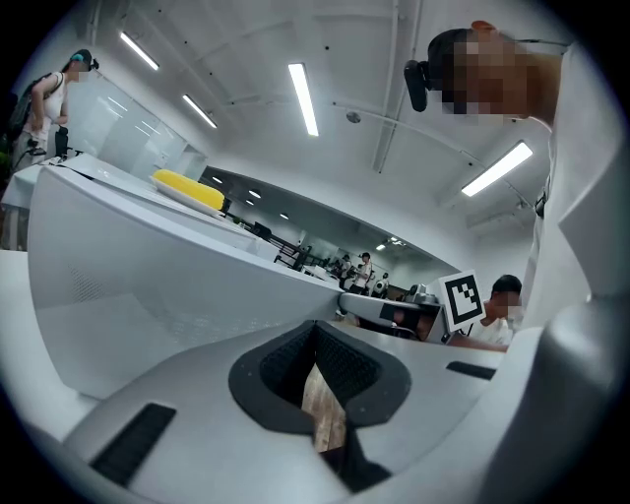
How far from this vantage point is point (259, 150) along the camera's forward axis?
3.688m

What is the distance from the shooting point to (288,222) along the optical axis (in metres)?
4.864

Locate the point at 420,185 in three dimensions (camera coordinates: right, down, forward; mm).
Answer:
(2446, -1488, 2839)

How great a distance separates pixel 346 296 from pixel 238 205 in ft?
19.814

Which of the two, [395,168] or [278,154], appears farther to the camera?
[278,154]

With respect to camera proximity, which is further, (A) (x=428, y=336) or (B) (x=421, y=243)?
(B) (x=421, y=243)

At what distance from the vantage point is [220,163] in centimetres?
397.4

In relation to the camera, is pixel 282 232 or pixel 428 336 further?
pixel 282 232

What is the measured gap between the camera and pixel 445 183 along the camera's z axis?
239.1 centimetres

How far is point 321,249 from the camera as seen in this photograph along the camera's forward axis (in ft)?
16.424

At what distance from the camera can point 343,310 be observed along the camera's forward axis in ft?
0.693

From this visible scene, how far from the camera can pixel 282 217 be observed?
4.922m

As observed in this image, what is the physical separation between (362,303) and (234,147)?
5.661 m

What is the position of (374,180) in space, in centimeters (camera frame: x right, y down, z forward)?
(137.6, -159.2, 308.8)

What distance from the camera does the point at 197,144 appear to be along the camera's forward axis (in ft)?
11.249

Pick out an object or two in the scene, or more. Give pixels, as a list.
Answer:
- door panel [147,285]

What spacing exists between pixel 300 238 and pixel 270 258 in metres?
4.386

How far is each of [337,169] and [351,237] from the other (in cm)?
229.0
